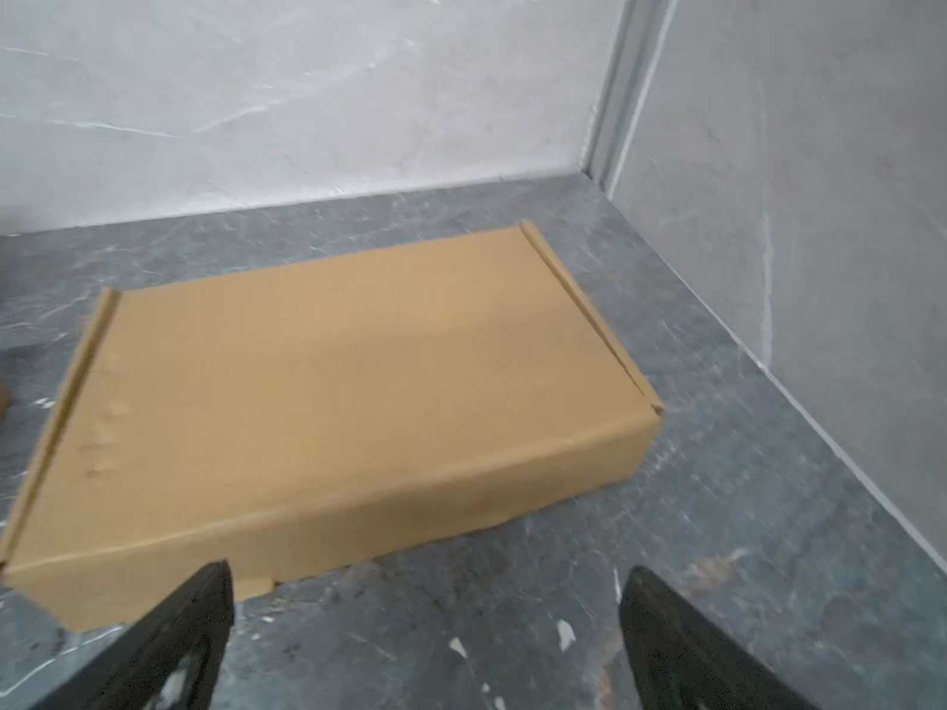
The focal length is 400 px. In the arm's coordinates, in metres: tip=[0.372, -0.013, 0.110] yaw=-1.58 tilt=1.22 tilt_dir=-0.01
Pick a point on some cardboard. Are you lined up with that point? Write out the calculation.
Cardboard: pixel (307, 418)
Where the gripper would land, going straight down: (425, 659)
Error right in the picture ≈ -0.052 m
Error up in the picture ≈ 0.079 m
Picture right, in the arm's axes = (cos(yaw), sin(yaw)) = (cos(-1.58), sin(-1.58)) = (-0.009, -1.000)
Picture up, in the arm's axes = (-sin(yaw), cos(yaw)) = (1.000, -0.009)
Move = error right × picture right + error up × picture up = -0.052 × (-0.009, -1.000) + 0.079 × (1.000, -0.009) = (0.079, 0.051) m
Target = tip + move = (0.372, -0.013) + (0.079, 0.051) = (0.451, 0.038) m
Distance to move = √(0.079² + 0.051²) = 0.094 m
Lined up (within 0.02 m)? 0.094 ≥ 0.02, so no
